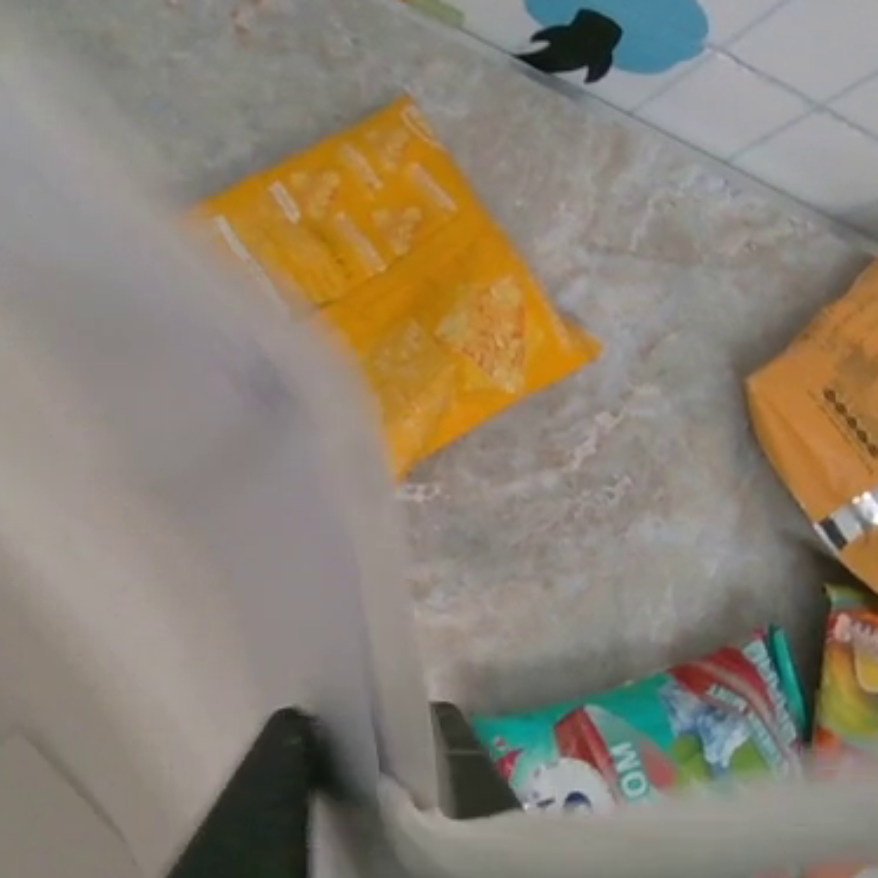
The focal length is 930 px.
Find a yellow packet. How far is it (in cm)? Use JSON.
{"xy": [366, 231], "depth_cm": 35.2}
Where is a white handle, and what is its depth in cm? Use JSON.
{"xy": [516, 855], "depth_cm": 6.3}
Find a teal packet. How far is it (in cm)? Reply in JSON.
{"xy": [716, 719], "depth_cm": 35.4}
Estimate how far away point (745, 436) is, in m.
0.424
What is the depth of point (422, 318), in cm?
34.5
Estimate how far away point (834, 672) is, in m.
0.378
